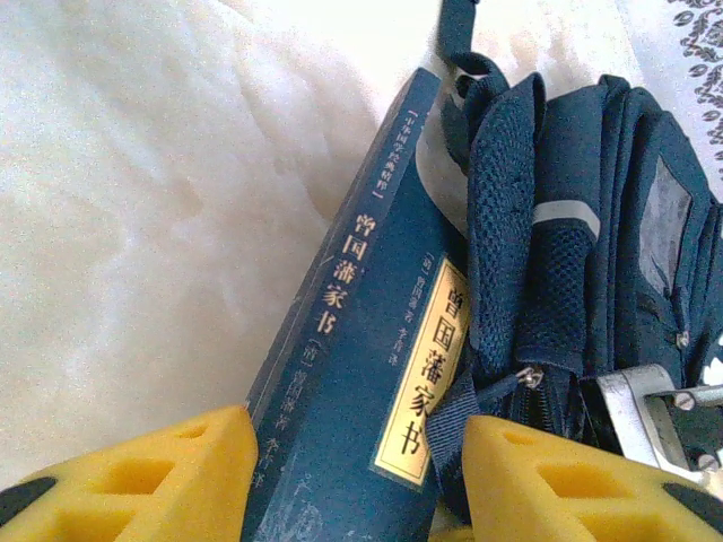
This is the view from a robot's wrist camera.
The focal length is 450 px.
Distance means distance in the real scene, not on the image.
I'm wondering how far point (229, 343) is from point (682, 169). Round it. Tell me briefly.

The distance from point (682, 169) to point (229, 343) is 33 centimeters.

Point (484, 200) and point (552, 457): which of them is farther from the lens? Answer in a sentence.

Comparing how far point (484, 200) and point (552, 457) are from the camera, the farther is point (484, 200).

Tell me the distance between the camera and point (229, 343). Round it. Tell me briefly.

The depth at point (229, 343) is 14 centimeters.

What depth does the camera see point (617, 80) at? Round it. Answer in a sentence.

As far as I can tell, point (617, 80) is 27 centimeters from the camera.

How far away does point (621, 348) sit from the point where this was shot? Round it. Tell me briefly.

Point (621, 348) is at a depth of 23 centimeters.

